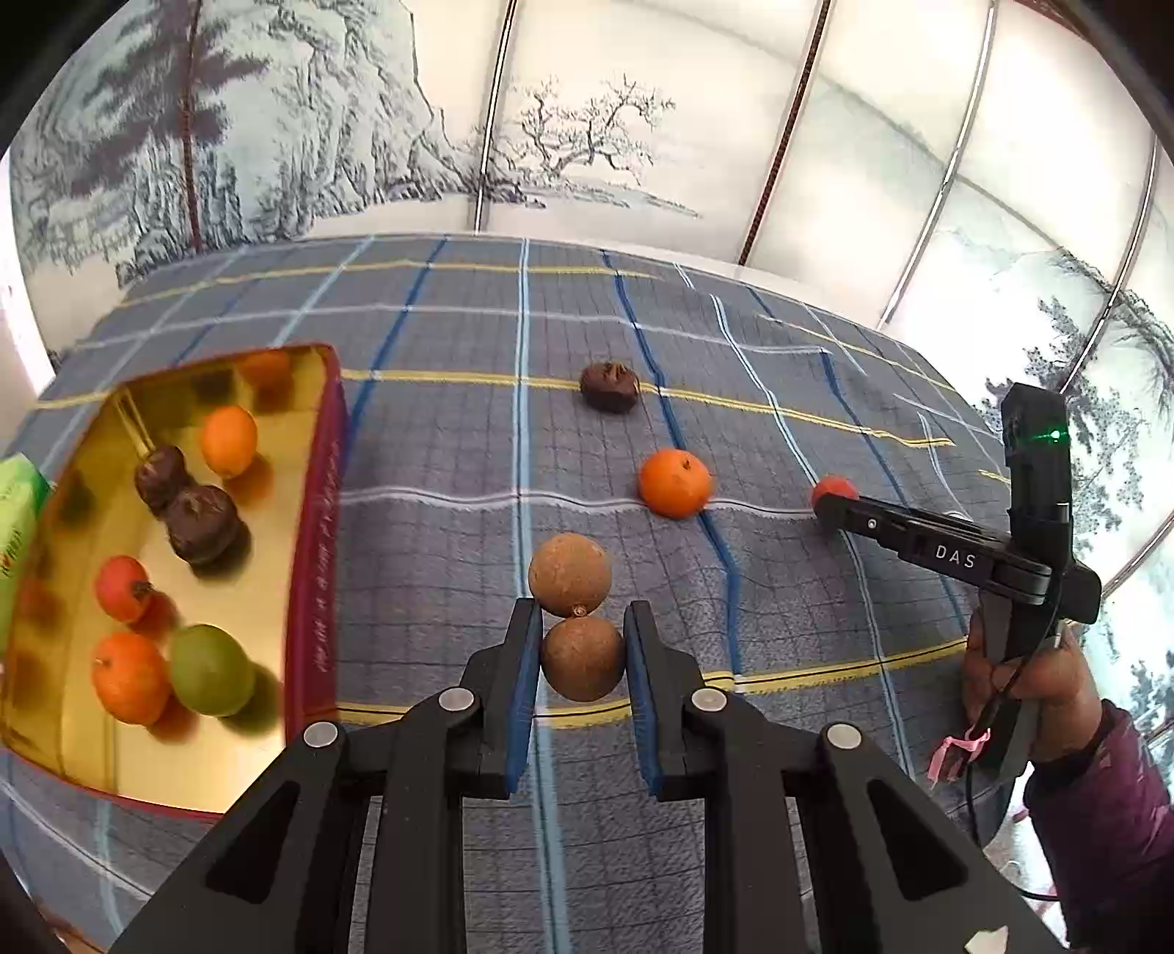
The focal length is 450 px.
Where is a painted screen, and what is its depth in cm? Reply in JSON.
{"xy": [513, 132], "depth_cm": 51.7}
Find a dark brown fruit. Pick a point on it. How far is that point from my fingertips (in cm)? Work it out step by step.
Where the fingertips would meet: pixel (583, 616), depth ≈ 13.1 cm
Dark brown fruit: pixel (608, 386), depth ≈ 28.2 cm
Forward = object depth − fingertip depth = 28.2 − 13.1 = 15.1 cm
Right of the fingertips ≈ 1.6 cm
Down from the fingertips ≈ -10.7 cm
Distance = √(forward² + right² + down²) = √(15.1² + 1.6² + (-10.7)²) = 18.6 cm
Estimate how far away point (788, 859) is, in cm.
3.8
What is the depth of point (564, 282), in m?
0.435
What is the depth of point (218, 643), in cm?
11.9
